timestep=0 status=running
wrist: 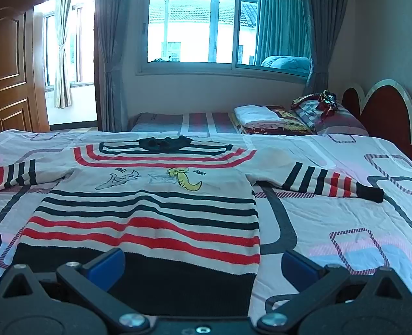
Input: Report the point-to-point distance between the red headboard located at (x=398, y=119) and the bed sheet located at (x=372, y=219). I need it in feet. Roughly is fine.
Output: 5 ft
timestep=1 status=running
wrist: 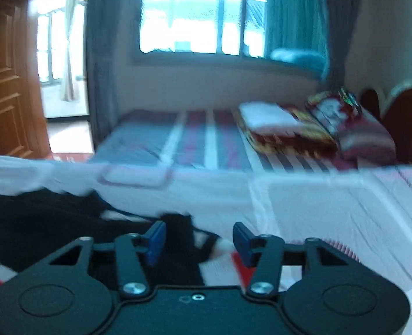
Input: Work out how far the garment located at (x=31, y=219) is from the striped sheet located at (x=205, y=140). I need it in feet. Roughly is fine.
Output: 3 ft
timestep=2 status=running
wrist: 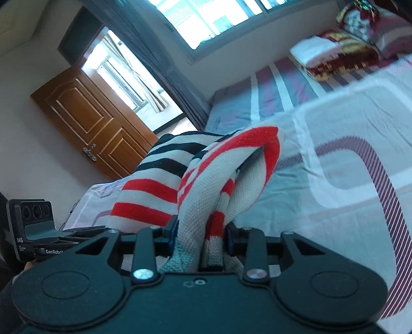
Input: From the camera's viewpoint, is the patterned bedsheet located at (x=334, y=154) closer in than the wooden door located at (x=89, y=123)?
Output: Yes
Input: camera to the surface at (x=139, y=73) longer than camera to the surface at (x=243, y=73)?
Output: Yes
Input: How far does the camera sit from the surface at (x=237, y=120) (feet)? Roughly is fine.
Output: 4 ft
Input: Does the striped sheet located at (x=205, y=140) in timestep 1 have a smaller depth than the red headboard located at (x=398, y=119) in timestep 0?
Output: Yes
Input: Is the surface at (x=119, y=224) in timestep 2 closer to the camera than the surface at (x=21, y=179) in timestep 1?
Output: Yes
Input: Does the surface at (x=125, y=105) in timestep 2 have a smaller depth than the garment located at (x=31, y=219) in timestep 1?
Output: No
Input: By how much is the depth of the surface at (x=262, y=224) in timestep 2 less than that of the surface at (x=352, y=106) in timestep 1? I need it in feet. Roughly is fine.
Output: 3 ft
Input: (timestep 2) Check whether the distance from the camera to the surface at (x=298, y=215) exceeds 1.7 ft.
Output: No
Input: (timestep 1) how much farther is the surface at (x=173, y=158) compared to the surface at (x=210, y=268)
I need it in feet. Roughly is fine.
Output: 3 ft
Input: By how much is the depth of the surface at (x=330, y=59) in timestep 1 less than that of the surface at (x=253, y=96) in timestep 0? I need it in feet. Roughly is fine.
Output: 3 ft
